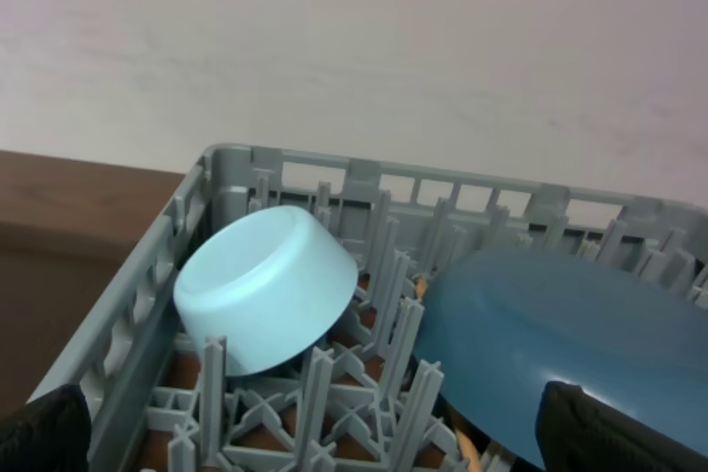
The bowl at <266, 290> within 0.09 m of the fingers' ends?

No.

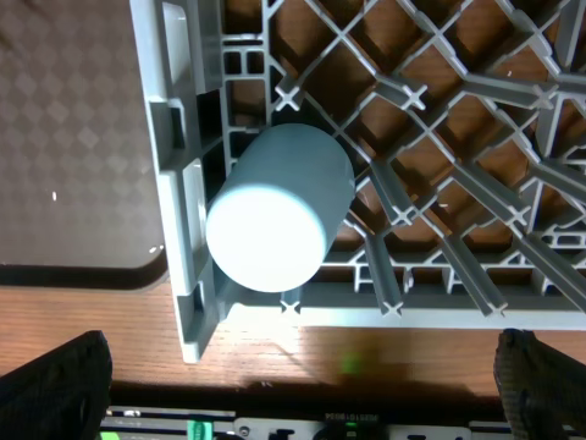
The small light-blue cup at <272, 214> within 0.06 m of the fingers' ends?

No.

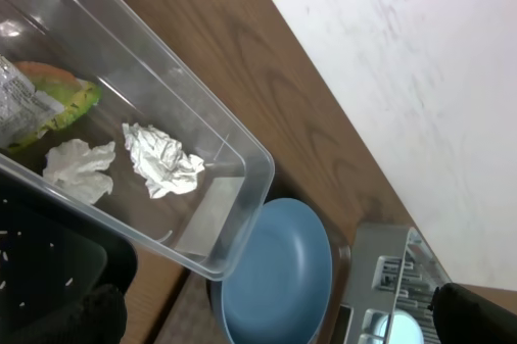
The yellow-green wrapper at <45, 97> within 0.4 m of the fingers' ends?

Yes.

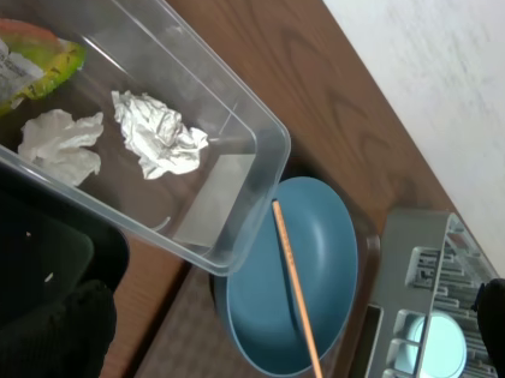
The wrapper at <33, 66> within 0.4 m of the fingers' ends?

Yes.

